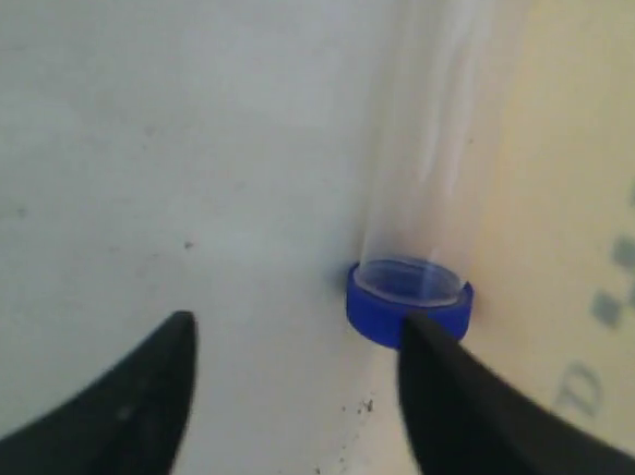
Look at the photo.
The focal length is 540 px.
[request] Calculate the distance from the blue-capped tube @ [412, 302] to point [215, 129]. Measure in mm.
[reply] 70 mm
[request] Calculate the distance from point [579, 466] to point [347, 421]. Measure in mm.
[reply] 129 mm
[request] Calculate the distance from point [97, 87] to point [551, 215]. Measure in mm.
[reply] 111 mm
